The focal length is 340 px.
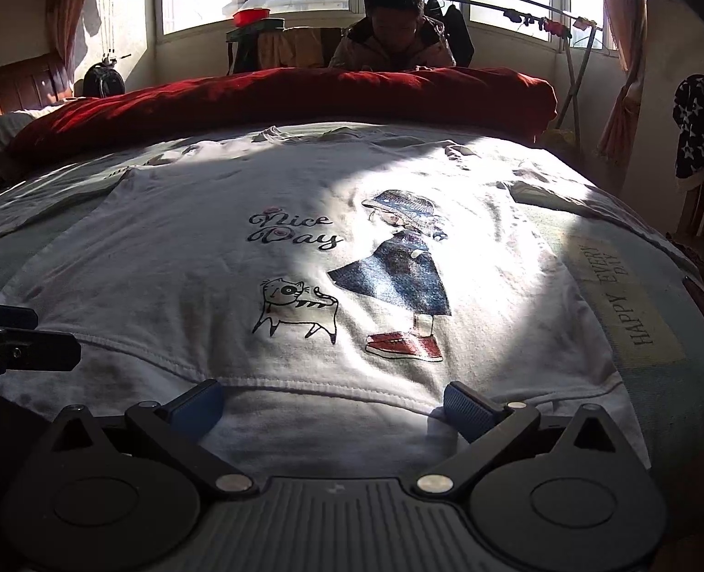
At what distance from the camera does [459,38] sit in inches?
62.03

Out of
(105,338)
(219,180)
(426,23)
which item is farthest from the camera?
(426,23)

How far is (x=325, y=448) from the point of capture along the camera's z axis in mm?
121

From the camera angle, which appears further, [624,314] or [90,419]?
[624,314]

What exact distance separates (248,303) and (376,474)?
0.114 m

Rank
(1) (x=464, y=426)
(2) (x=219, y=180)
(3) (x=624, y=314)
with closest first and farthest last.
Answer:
(1) (x=464, y=426) → (3) (x=624, y=314) → (2) (x=219, y=180)

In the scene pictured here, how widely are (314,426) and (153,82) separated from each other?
2.968m

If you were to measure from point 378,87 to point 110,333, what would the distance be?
731mm

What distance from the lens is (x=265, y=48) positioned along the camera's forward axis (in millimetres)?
1515

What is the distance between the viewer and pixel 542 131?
0.763m

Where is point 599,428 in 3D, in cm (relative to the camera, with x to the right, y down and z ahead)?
(6.6, 3.6, 6.6)

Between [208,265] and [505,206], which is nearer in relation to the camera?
[208,265]

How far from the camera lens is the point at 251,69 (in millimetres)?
1587

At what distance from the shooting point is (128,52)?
1588 millimetres

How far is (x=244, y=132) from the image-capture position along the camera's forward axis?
2.010ft

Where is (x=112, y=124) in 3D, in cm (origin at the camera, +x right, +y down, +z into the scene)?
(-64.8, -45.9, 69.2)

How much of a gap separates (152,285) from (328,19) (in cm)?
253.5

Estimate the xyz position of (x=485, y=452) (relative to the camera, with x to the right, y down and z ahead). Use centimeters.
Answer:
(3.0, 3.6, 6.5)

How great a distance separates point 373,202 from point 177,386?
215 millimetres

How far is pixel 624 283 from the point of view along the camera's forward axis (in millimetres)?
218

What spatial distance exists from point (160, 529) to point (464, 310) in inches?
6.97

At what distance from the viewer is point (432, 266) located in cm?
21.5

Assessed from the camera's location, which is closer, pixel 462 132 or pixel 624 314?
pixel 624 314
